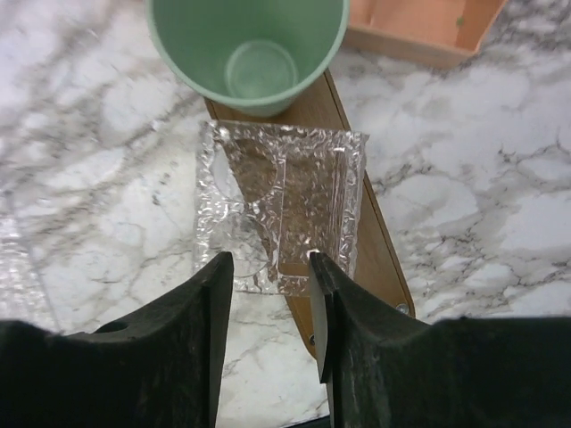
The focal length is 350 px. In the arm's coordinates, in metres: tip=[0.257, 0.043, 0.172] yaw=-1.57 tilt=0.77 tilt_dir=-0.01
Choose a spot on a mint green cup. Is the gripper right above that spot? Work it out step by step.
Mint green cup: at (248, 53)
Going straight down, the gripper lands at: (273, 234)
Offset right in the image ≈ -0.020 m
Offset up in the image ≈ 0.130 m
Image right, in the arm's axes = (cos(yaw), sin(yaw)) = (cos(-1.57), sin(-1.57)) = (0.001, -1.000)
Image up, in the arm's axes = (-sin(yaw), cos(yaw)) = (1.000, 0.001)
Move = offset right × image right + offset up × image up = -0.020 × (0.001, -1.000) + 0.130 × (1.000, 0.001) = (0.130, 0.020) m
New position = tip + move = (0.257, 0.043) + (0.130, 0.020) = (0.387, 0.063) m
Length of the move = √(0.130² + 0.020²) = 0.132 m
Lined up (within 0.02 m)? 0.132 ≥ 0.02, so no
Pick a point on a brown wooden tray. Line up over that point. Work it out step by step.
Brown wooden tray: at (318, 109)
Going straight down, the gripper lands at: (273, 234)
Offset right in the image ≈ 0.035 m
Offset up in the image ≈ 0.087 m
Image right, in the arm's axes = (cos(yaw), sin(yaw)) = (cos(-1.57), sin(-1.57)) = (0.001, -1.000)
Image up, in the arm's axes = (-sin(yaw), cos(yaw)) = (1.000, 0.001)
Move = offset right × image right + offset up × image up = 0.035 × (0.001, -1.000) + 0.087 × (1.000, 0.001) = (0.087, -0.035) m
New position = tip + move = (0.257, 0.043) + (0.087, -0.035) = (0.344, 0.008) m
Length of the move = √(0.087² + (-0.035)²) = 0.094 m
Lined up to begin with (within 0.02 m)? 0.094 ≥ 0.02, so no
